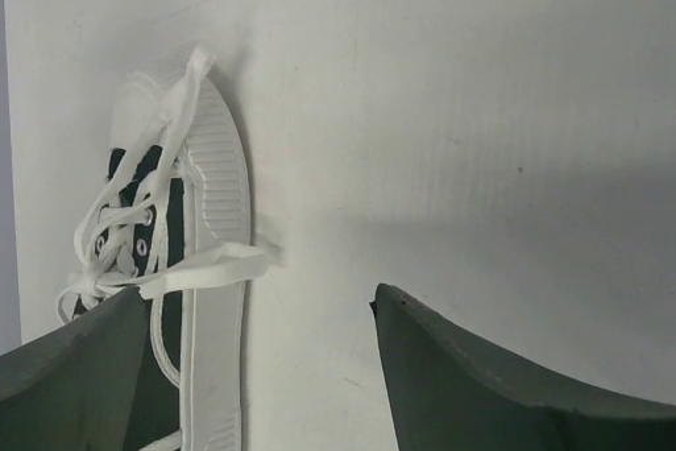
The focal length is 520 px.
Depth of the shoe at pixel (x=165, y=231) from the viewer?
9.6 inches
quick check: the shoe at pixel (x=165, y=231) left or right of the tool tip
left
